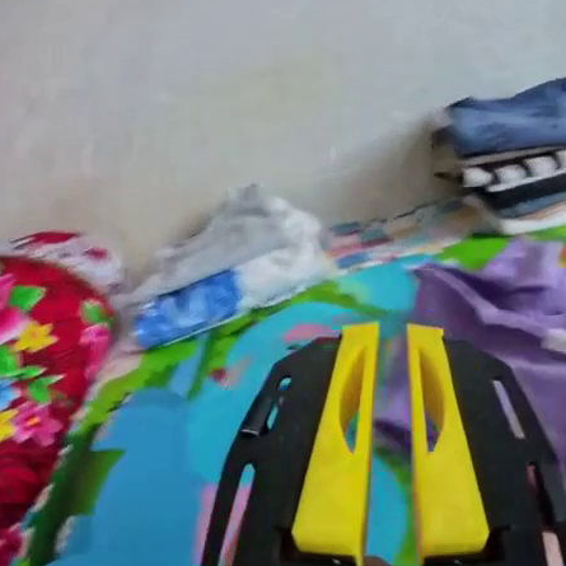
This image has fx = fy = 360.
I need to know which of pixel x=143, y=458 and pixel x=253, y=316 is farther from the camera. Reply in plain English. I'd go with pixel x=253, y=316.
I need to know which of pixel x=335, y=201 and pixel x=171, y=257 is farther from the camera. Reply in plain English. I'd go with pixel x=335, y=201.
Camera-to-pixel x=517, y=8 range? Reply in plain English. About 842 millimeters.
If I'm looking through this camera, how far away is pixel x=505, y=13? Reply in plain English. Around 855 millimeters.
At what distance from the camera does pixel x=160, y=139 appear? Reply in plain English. It's roughly 1062 millimeters from the lens.
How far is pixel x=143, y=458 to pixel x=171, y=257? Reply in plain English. ~572 millimeters
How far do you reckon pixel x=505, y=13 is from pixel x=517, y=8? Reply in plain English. Close to 56 millimeters.
